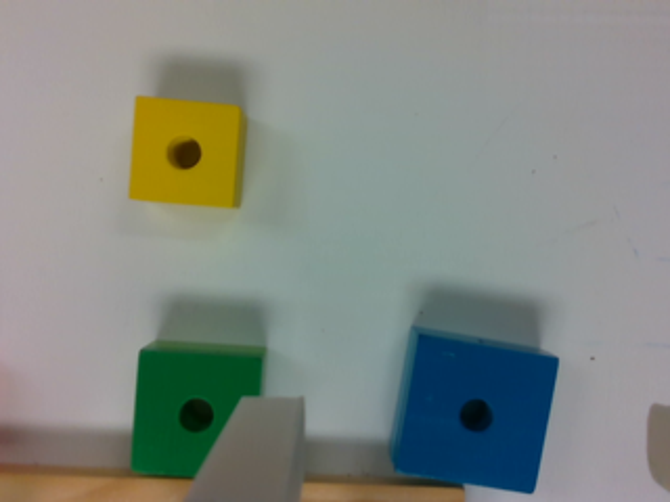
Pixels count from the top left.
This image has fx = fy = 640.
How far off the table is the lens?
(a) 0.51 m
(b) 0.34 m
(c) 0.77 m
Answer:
b
